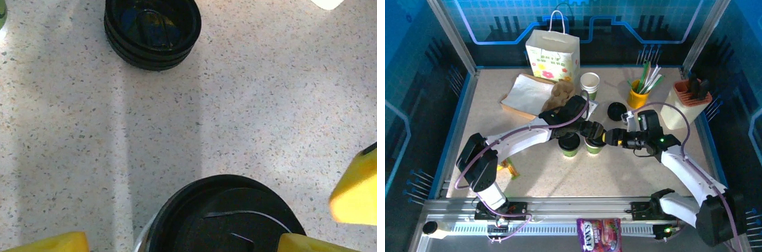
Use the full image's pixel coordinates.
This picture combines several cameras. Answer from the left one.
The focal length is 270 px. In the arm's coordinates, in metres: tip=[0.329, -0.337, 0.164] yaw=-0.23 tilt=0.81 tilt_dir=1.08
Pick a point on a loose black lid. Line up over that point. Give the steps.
Loose black lid: pixel (152, 23)
Going straight down, the gripper lands at: (167, 244)
Gap right in the picture ≈ 0.001 m
Gap up in the picture ≈ 0.198 m
Picture right, in the arm's axes = (cos(yaw), sin(yaw)) = (cos(-0.23), sin(-0.23)) = (0.974, -0.228)
Picture up, in the arm's axes = (-sin(yaw), cos(yaw)) = (0.228, 0.974)
Move = gap right * picture right + gap up * picture up = 0.001 * (0.974, -0.228) + 0.198 * (0.228, 0.974) = (0.046, 0.193) m
Target = tip + move = (0.329, -0.337) + (0.046, 0.193) = (0.375, -0.144) m
Distance to move = sqrt(0.046^2 + 0.193^2) = 0.198 m
Lined up already (within 0.02 m)? 0.198 >= 0.02, so no
